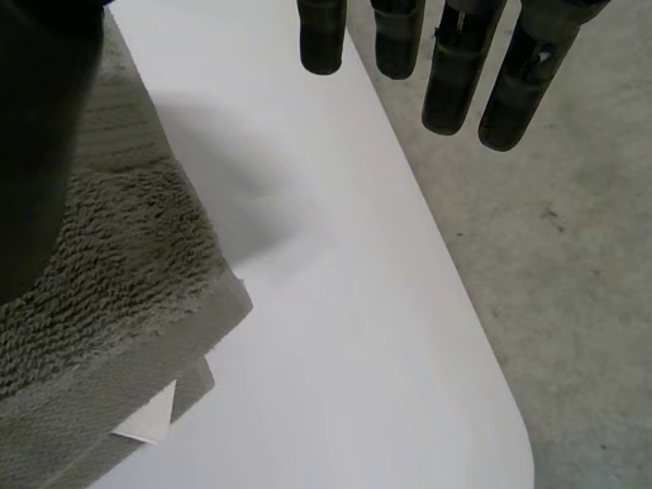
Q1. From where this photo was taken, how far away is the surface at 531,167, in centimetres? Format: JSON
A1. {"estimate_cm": 50.3}

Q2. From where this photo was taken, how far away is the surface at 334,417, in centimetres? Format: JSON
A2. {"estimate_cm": 24.2}

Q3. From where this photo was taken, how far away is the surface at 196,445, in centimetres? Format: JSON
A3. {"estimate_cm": 16.5}

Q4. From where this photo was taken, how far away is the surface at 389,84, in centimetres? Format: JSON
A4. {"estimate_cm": 53.4}

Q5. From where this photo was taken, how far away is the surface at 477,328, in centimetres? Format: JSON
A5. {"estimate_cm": 53.8}

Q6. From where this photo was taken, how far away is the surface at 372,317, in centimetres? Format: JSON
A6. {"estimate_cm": 32.0}

